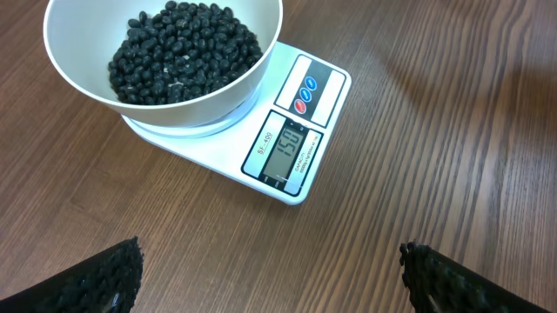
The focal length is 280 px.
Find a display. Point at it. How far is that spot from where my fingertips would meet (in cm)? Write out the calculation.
Where the fingertips would meet: at (276, 257), depth ≈ 9.5 cm
Display: at (285, 152), depth ≈ 25.8 cm
Ahead = object depth − fingertip depth = 25.8 − 9.5 = 16.3 cm
Right of the fingertips ≈ 0.6 cm
Down from the fingertips ≈ -3.8 cm
Total distance = √(ahead² + right² + down²) = √(16.3² + 0.6² + (-3.8)²) = 16.7 cm
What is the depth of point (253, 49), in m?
0.25
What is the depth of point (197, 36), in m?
0.25
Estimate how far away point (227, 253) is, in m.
0.24
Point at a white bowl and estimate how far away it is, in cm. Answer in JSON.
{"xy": [85, 23], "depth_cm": 22.6}
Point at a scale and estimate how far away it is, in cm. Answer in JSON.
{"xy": [262, 146], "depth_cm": 25.6}
